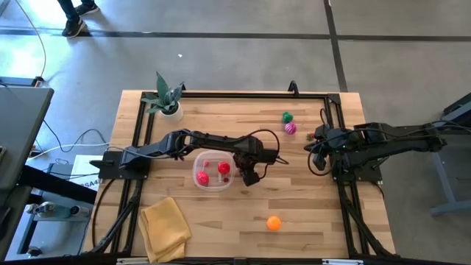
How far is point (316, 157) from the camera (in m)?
0.776
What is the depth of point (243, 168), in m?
0.940
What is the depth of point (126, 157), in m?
0.907
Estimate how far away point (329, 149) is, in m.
0.794
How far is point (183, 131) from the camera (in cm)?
78.9
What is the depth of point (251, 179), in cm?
91.9
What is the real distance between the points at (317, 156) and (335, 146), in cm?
6.7
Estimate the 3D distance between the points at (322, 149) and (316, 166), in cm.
7.0
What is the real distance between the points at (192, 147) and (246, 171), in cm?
28.1
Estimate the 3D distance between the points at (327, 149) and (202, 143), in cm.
42.4
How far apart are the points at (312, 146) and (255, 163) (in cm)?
22.5
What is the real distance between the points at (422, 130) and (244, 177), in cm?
60.2
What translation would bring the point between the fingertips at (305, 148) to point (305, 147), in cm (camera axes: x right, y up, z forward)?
-0.1, 0.4, -1.3
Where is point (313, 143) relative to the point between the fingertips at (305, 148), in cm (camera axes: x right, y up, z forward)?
2.0, 1.8, -3.3
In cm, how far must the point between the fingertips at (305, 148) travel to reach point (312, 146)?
4.4
